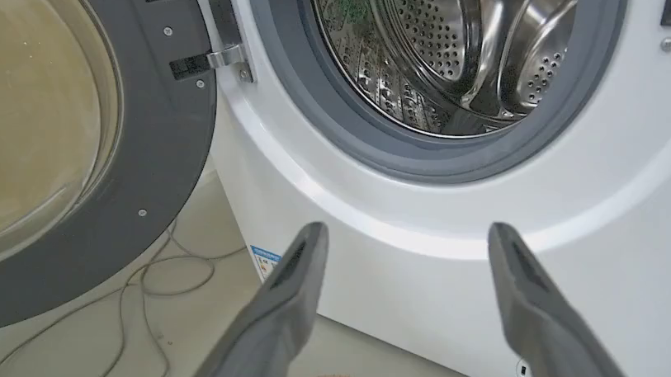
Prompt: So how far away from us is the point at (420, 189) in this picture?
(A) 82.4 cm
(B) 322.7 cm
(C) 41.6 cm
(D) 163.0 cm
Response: C

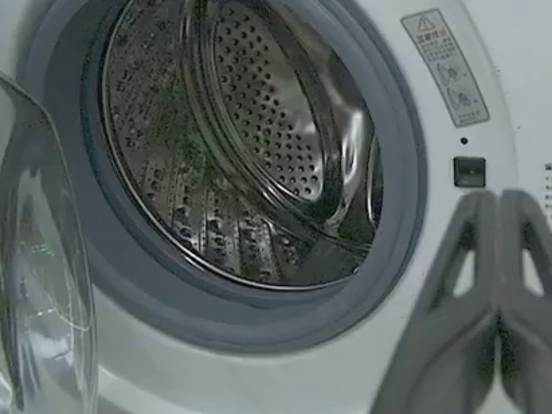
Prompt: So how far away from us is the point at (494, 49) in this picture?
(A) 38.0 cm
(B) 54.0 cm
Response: A

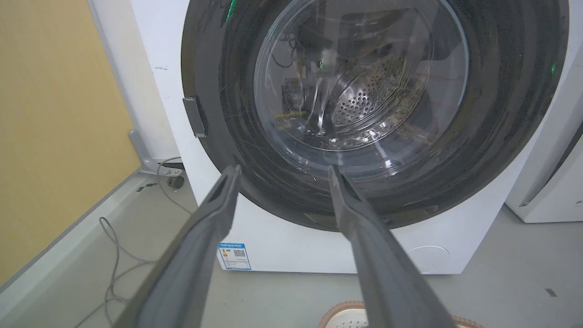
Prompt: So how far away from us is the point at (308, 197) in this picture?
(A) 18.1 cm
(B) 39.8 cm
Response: B

